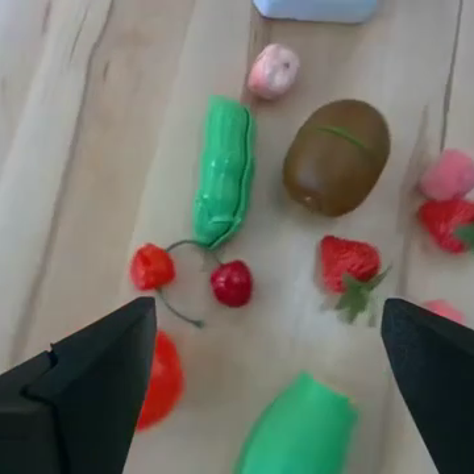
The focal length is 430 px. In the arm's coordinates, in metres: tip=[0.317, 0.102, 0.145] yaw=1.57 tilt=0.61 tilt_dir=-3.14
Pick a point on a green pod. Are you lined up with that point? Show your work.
Green pod: pixel (223, 171)
Where the gripper would land if lowered vertically: (251, 337)
Gap right in the picture ≈ -0.016 m
Gap up in the picture ≈ 0.088 m
Picture right, in the arm's axes = (cos(yaw), sin(yaw)) = (cos(1.57), sin(1.57)) = (0.001, 1.000)
Picture up, in the arm's axes = (-sin(yaw), cos(yaw)) = (-1.000, 0.001)
Move = gap right × picture right + gap up × picture up = -0.016 × (0.001, 1.000) + 0.088 × (-1.000, 0.001) = (-0.088, -0.016) m
Goal = tip + move = (0.317, 0.102) + (-0.088, -0.016) = (0.229, 0.086) m
Distance to move = √((-0.088)² + (-0.016)²) = 0.089 m
Lined up (within 0.02 m)? 0.089 ≥ 0.02, so no
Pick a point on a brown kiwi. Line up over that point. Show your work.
Brown kiwi: pixel (336, 156)
Where the gripper would land if lowered vertically: (251, 337)
Gap right in the picture ≈ 0.043 m
Gap up in the picture ≈ 0.090 m
Picture right, in the arm's axes = (cos(yaw), sin(yaw)) = (cos(1.57), sin(1.57)) = (0.001, 1.000)
Picture up, in the arm's axes = (-sin(yaw), cos(yaw)) = (-1.000, 0.001)
Move = gap right × picture right + gap up × picture up = 0.043 × (0.001, 1.000) + 0.090 × (-1.000, 0.001) = (-0.090, 0.043) m
Goal = tip + move = (0.317, 0.102) + (-0.090, 0.043) = (0.227, 0.145) m
Distance to move = √((-0.090)² + 0.043²) = 0.100 m
Lined up already (within 0.02 m)? 0.100 ≥ 0.02, so no
